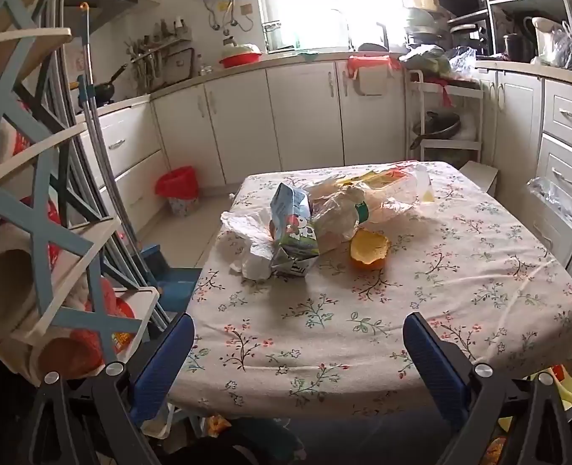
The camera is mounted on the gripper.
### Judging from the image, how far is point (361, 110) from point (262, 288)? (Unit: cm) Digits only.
126.9

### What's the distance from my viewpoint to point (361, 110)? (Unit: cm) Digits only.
124.1

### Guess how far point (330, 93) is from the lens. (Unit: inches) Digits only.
48.1

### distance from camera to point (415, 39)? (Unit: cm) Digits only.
125.5

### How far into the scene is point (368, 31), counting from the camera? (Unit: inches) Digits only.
54.0

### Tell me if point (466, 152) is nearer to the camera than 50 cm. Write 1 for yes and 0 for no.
0

